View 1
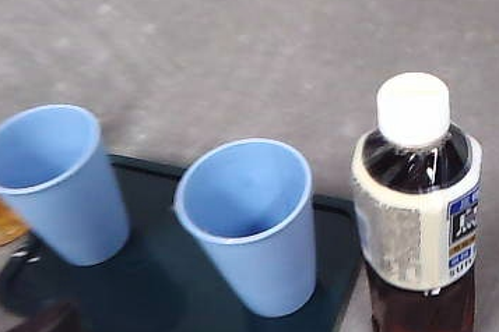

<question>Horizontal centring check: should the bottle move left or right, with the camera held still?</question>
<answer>left</answer>
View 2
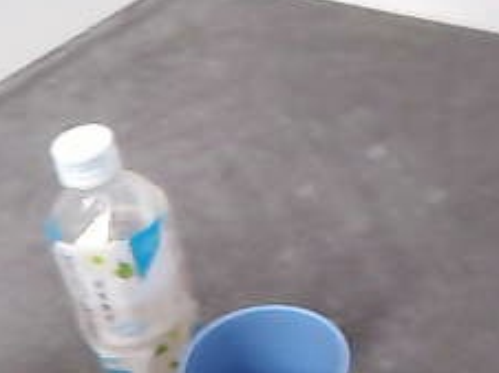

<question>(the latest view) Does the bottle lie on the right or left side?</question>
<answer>left</answer>
